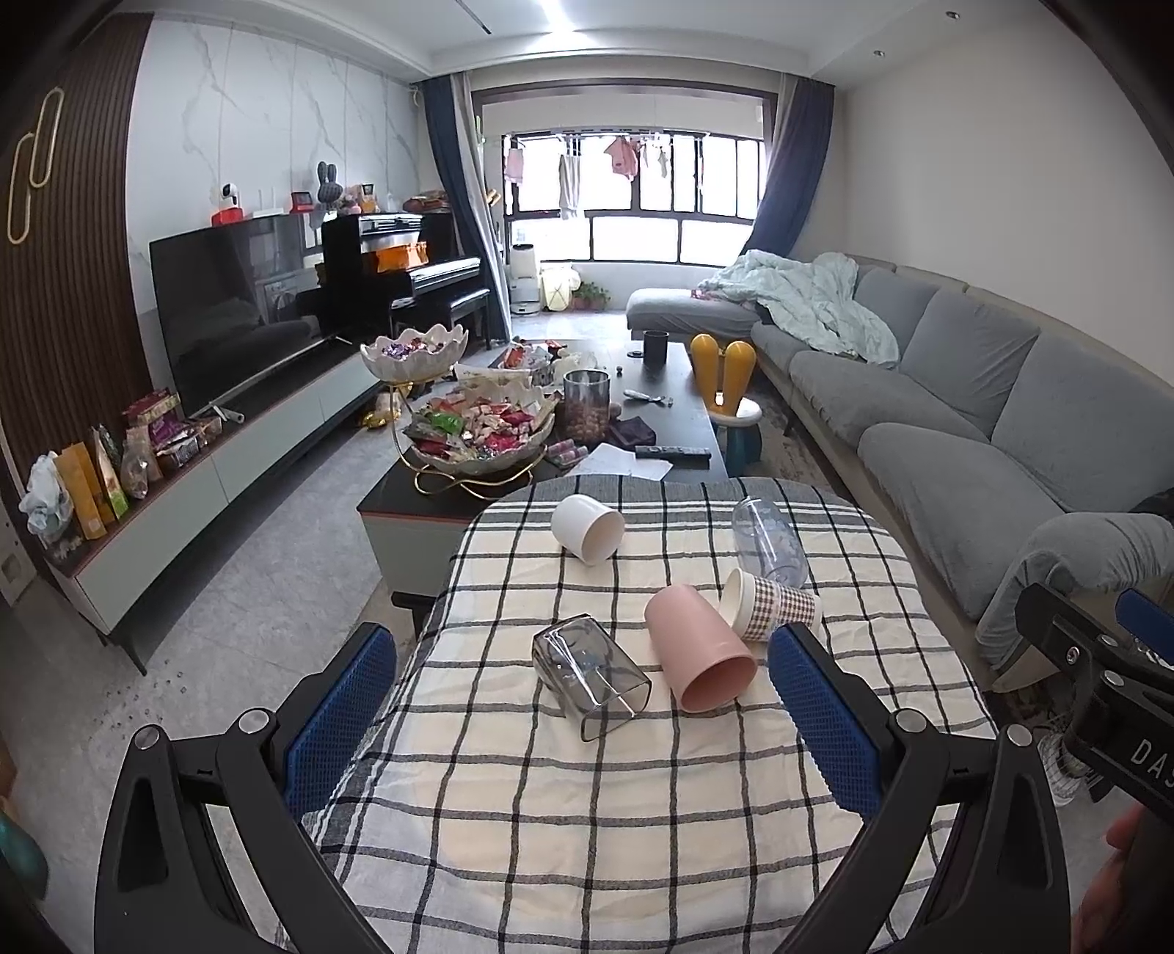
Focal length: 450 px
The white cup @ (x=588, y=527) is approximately 8.6 cm in width.
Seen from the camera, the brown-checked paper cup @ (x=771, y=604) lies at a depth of 38.1 cm.
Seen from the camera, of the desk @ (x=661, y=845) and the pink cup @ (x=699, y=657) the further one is the pink cup.
